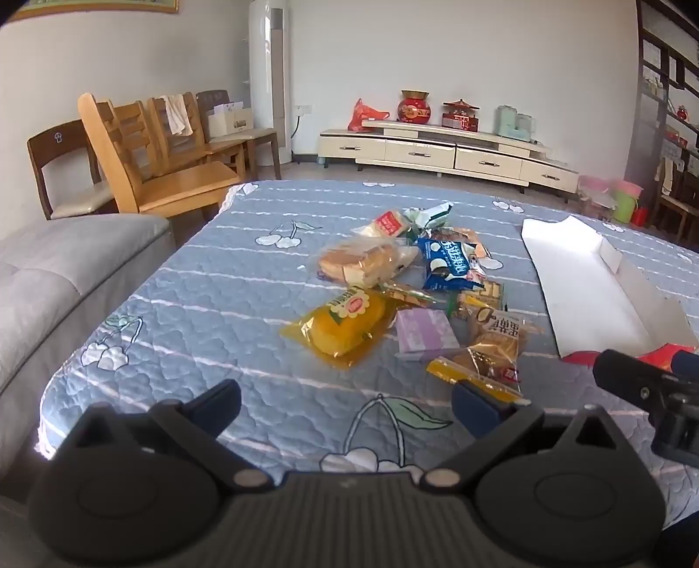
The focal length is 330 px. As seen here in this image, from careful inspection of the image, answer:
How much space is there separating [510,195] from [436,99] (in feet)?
3.089

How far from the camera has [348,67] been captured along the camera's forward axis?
82.67 inches

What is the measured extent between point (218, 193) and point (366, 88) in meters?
1.976

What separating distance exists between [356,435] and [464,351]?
97 mm

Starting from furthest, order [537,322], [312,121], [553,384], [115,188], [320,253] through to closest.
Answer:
1. [312,121]
2. [115,188]
3. [320,253]
4. [537,322]
5. [553,384]

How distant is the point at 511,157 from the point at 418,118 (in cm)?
76.9

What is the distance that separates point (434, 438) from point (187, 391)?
0.613 ft

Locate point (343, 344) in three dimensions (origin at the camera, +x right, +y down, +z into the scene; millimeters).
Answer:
(-4, 31, 266)

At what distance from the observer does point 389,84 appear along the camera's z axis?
2135 millimetres

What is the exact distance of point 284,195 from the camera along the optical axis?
0.591 meters

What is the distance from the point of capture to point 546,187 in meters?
2.201

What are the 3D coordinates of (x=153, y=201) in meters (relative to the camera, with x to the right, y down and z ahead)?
(-0.591, -0.320, 0.835)

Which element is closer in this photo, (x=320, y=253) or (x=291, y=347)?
(x=291, y=347)

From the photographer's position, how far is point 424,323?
26.4cm

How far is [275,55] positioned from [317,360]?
2638 millimetres

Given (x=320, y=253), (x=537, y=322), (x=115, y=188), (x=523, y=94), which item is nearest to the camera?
(x=537, y=322)

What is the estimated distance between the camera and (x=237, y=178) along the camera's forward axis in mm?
960

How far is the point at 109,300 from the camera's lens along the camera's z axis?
1.778 ft

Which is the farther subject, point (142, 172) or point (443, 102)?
point (443, 102)

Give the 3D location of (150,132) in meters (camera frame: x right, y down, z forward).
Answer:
(-1.073, -0.947, 1.356)

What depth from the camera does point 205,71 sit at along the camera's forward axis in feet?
5.472

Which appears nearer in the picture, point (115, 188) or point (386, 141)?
point (115, 188)

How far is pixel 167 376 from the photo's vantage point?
238 millimetres
